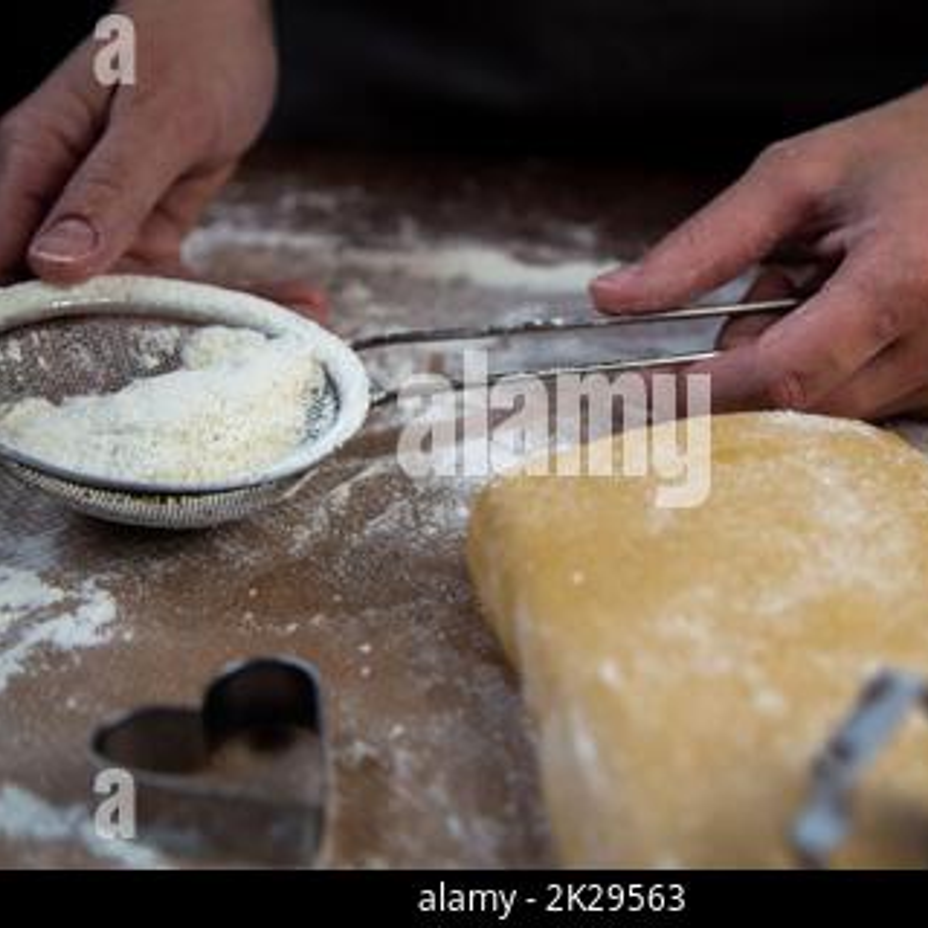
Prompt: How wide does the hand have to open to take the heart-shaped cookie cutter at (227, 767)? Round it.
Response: A gripper closing on the heart-shaped cookie cutter at (227, 767) needs an opening of about 5 centimetres.

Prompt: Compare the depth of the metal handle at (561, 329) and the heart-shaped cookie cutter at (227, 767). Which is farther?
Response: Of the metal handle at (561, 329) and the heart-shaped cookie cutter at (227, 767), the one farther from the camera is the metal handle.

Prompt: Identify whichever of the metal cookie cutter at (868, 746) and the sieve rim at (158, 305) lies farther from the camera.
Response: Of the metal cookie cutter at (868, 746) and the sieve rim at (158, 305), the more remote from the camera is the sieve rim.

